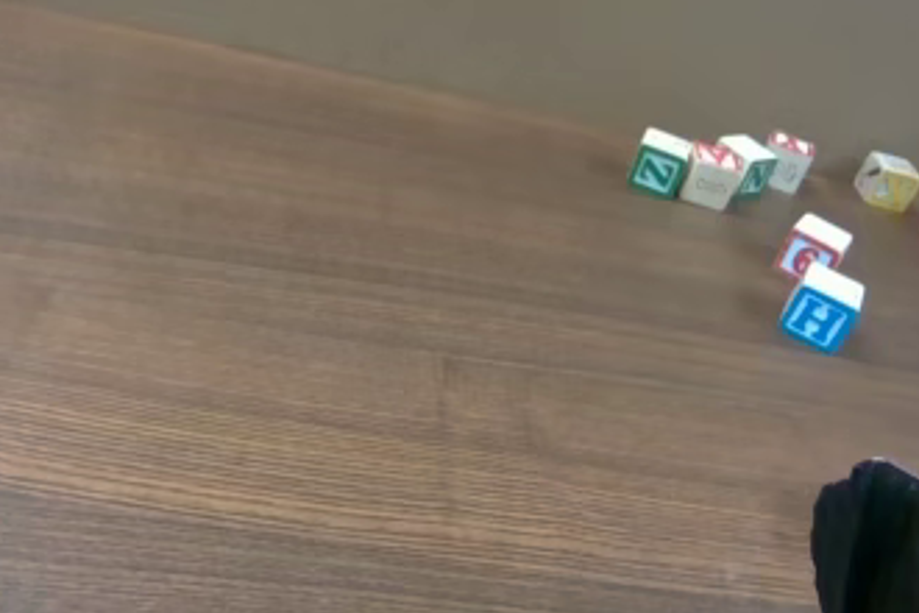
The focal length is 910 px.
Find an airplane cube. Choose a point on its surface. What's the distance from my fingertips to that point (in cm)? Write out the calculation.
Where the fingertips would meet: at (397, 512), depth ≈ 9.5 cm
Airplane cube: at (822, 313), depth ≈ 45.8 cm
Forward = object depth − fingertip depth = 45.8 − 9.5 = 36.3 cm
Right of the fingertips ≈ 21.2 cm
Down from the fingertips ≈ 2.8 cm
Total distance = √(forward² + right² + down²) = √(36.3² + 21.2² + 2.8²) = 42.1 cm
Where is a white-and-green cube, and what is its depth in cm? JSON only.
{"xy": [661, 163], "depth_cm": 56.7}
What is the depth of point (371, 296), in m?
0.408
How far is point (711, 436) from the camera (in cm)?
38.4
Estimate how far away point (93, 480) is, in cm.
28.8
